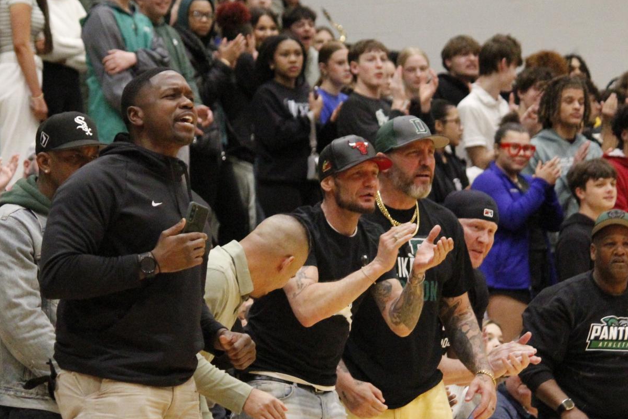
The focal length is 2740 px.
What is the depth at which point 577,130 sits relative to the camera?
16.2 metres

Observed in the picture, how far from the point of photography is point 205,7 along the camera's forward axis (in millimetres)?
17418

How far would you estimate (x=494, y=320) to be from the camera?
14.8m

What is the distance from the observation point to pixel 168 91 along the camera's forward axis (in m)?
7.94

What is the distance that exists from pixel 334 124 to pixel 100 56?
8.26 feet

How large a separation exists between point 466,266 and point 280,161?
630 centimetres

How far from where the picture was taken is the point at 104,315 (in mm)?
7544

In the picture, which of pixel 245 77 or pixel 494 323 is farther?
pixel 245 77

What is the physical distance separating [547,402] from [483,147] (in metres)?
6.32

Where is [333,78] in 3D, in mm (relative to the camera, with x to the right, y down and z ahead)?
(122, -826, 17303)

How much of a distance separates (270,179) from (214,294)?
7.63 meters

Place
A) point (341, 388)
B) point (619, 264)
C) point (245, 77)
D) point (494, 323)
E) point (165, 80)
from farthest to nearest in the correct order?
point (245, 77) → point (494, 323) → point (619, 264) → point (341, 388) → point (165, 80)

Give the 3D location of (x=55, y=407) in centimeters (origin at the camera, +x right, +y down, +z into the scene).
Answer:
(-84, 64, 885)

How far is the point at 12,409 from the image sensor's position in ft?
29.1

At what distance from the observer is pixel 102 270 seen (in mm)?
7273

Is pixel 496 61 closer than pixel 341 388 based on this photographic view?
No

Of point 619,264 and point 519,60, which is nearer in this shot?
point 619,264

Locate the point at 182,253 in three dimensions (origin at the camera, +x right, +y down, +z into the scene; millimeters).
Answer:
(-348, 118, 7263)

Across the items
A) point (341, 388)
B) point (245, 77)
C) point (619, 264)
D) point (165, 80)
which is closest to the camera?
point (165, 80)

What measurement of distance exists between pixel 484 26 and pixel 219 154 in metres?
10.8

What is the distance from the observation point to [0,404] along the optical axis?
8.91m

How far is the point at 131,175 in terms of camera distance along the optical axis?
25.4ft

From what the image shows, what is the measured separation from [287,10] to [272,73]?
3961 millimetres
